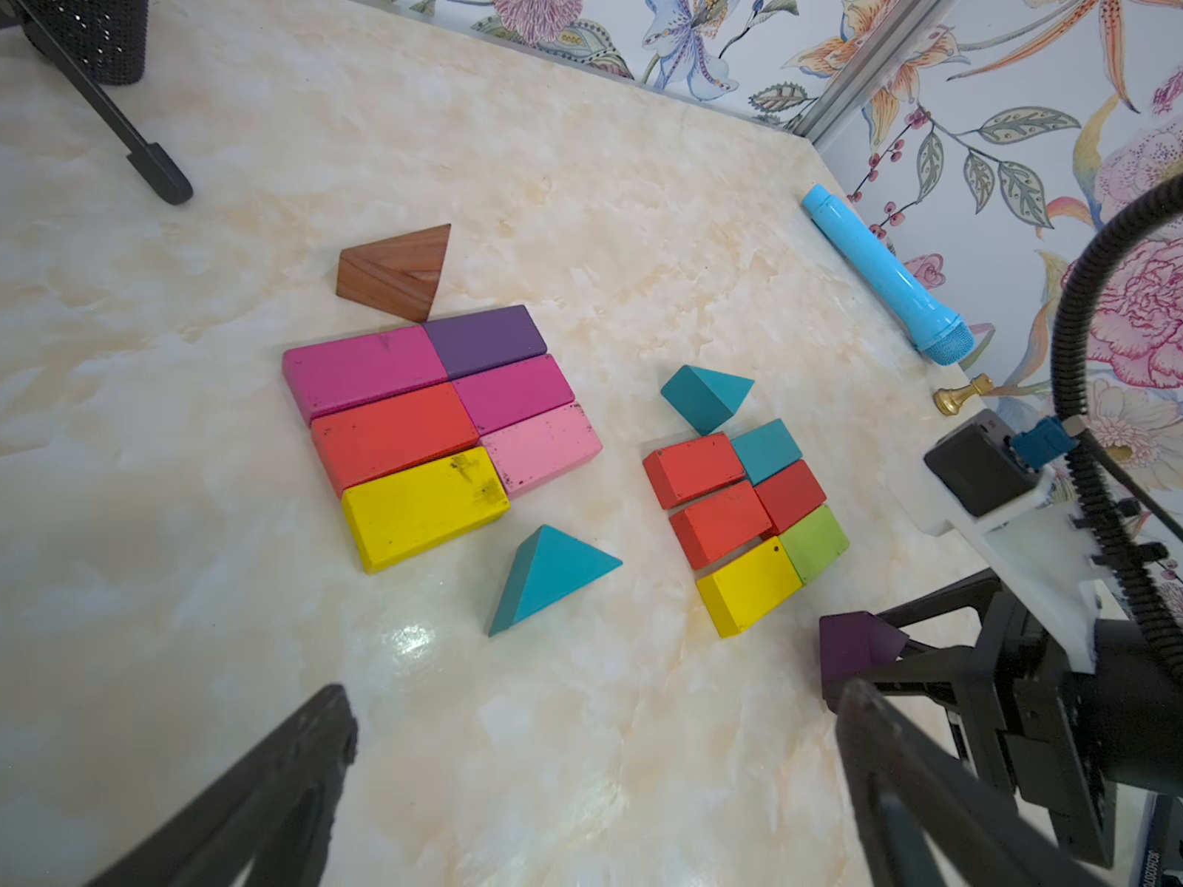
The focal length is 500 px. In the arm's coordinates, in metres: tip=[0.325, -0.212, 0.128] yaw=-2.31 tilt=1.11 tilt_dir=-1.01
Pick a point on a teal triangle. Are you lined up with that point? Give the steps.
Teal triangle: pixel (548, 573)
Going straight down, the gripper lands at: (446, 742)
Gap right in the picture ≈ 0.024 m
Gap up in the picture ≈ 0.054 m
Picture right, in the arm's axes = (cos(yaw), sin(yaw)) = (cos(-2.31), sin(-2.31)) = (-0.674, -0.739)
Picture up, in the arm's axes = (-sin(yaw), cos(yaw)) = (0.739, -0.674)
Move = gap right × picture right + gap up × picture up = 0.024 × (-0.674, -0.739) + 0.054 × (0.739, -0.674) = (0.024, -0.054) m
New position = tip + move = (0.325, -0.212) + (0.024, -0.054) = (0.349, -0.266) m
Distance to move = √(0.024² + (-0.054)²) = 0.059 m
Lined up (within 0.02 m)? 0.059 ≥ 0.02, so no
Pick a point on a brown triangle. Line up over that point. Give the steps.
Brown triangle: pixel (400, 273)
Going straight down, the gripper lands at: (446, 742)
Gap right in the picture ≈ -0.057 m
Gap up in the picture ≈ 0.171 m
Picture right, in the arm's axes = (cos(yaw), sin(yaw)) = (cos(-2.31), sin(-2.31)) = (-0.674, -0.739)
Picture up, in the arm's axes = (-sin(yaw), cos(yaw)) = (0.739, -0.674)
Move = gap right × picture right + gap up × picture up = -0.057 × (-0.674, -0.739) + 0.171 × (0.739, -0.674) = (0.165, -0.073) m
New position = tip + move = (0.325, -0.212) + (0.165, -0.073) = (0.490, -0.285) m
Distance to move = √(0.165² + (-0.073)²) = 0.180 m
Lined up before moving (within 0.02 m)? 0.180 ≥ 0.02, so no
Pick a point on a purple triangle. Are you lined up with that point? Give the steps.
Purple triangle: pixel (855, 644)
Going straight down, the gripper lands at: (446, 742)
Gap right in the picture ≈ 0.191 m
Gap up in the picture ≈ 0.043 m
Picture right, in the arm's axes = (cos(yaw), sin(yaw)) = (cos(-2.31), sin(-2.31)) = (-0.674, -0.739)
Picture up, in the arm's axes = (-sin(yaw), cos(yaw)) = (0.739, -0.674)
Move = gap right × picture right + gap up × picture up = 0.191 × (-0.674, -0.739) + 0.043 × (0.739, -0.674) = (-0.097, -0.170) m
New position = tip + move = (0.325, -0.212) + (-0.097, -0.170) = (0.228, -0.382) m
Distance to move = √((-0.097)² + (-0.170)²) = 0.196 m
Lined up (within 0.02 m)? 0.196 ≥ 0.02, so no
